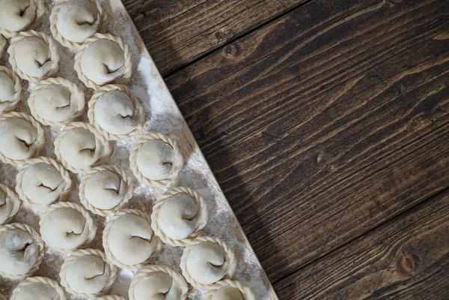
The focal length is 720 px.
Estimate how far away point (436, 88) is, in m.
0.716
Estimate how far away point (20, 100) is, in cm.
69.0
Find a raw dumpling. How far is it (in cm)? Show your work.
Position in the image: (132, 237)
Edges: (127, 209), (132, 268)
Size in pixels = √((132 − 127)² + (268 − 209)²) = 59 px
Physical size ≈ 5.4 cm
Depth = focal length × physical size ÷ size in pixels = 720 × 5.4 ÷ 59 = 65.9 cm
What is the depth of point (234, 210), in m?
0.703
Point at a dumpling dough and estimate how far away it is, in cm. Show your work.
Position in the image: (179, 216)
Edges: (162, 241), (196, 193)
Size in pixels = √((196 − 162)² + (241 − 193)²) = 59 px
Physical size ≈ 5.4 cm
Depth = focal length × physical size ÷ size in pixels = 720 × 5.4 ÷ 59 = 65.9 cm
